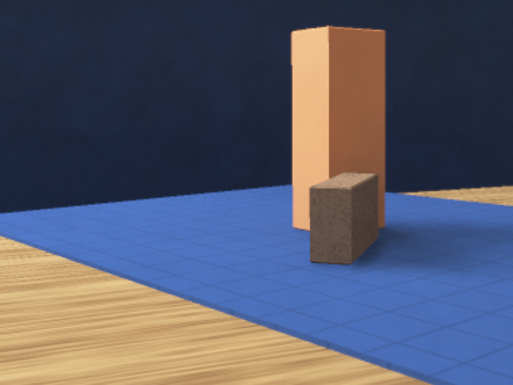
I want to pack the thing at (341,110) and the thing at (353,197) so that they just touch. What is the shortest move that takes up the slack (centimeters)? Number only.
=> 0.8
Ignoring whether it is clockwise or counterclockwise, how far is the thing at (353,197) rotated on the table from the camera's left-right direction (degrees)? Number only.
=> 71
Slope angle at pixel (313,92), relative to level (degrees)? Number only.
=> 90
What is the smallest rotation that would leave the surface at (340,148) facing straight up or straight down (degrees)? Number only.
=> 90
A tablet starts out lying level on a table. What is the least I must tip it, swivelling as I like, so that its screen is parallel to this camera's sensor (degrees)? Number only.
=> 83
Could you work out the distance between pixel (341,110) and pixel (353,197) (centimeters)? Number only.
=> 8.5
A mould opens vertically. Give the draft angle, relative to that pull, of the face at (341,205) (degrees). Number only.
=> 0
